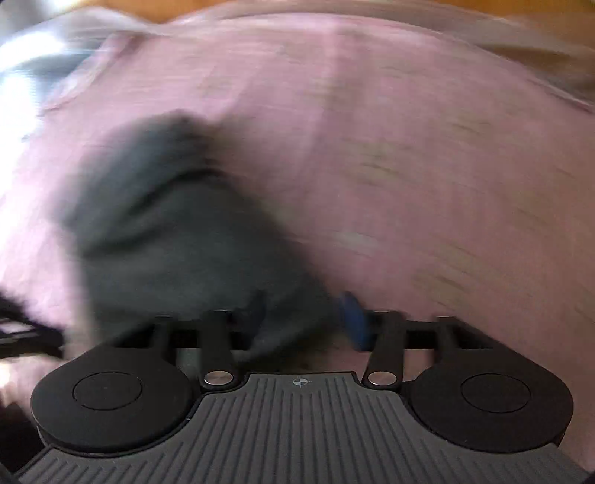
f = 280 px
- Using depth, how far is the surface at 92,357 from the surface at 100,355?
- 3 mm
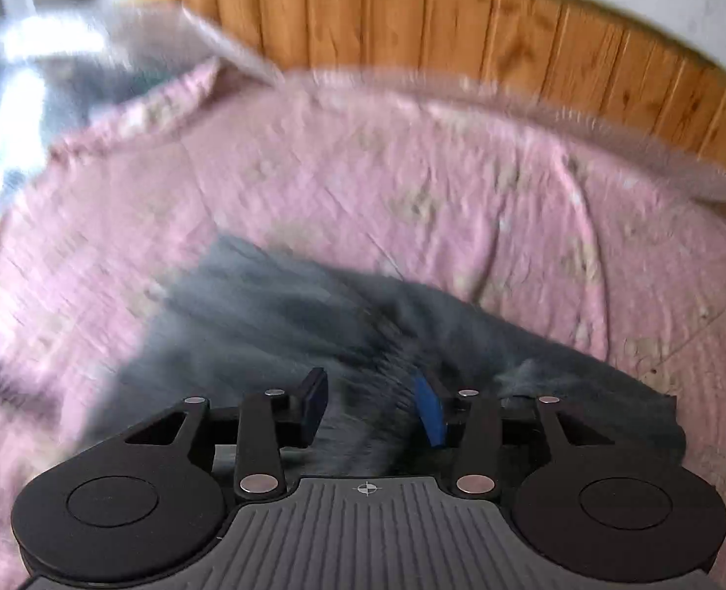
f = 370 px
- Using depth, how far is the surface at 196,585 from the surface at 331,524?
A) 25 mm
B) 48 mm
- A) 25 mm
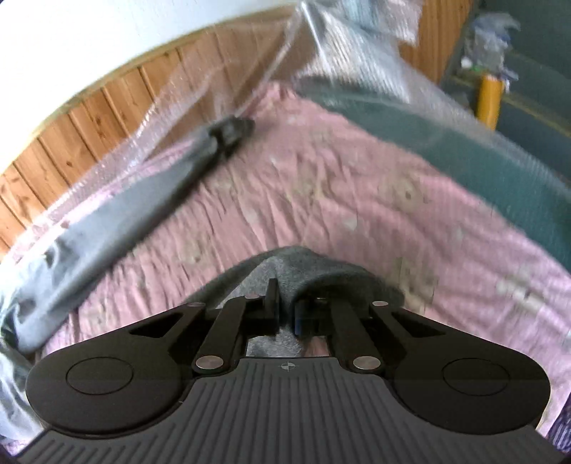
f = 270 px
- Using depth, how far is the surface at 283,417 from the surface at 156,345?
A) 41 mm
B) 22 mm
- A) 41 mm
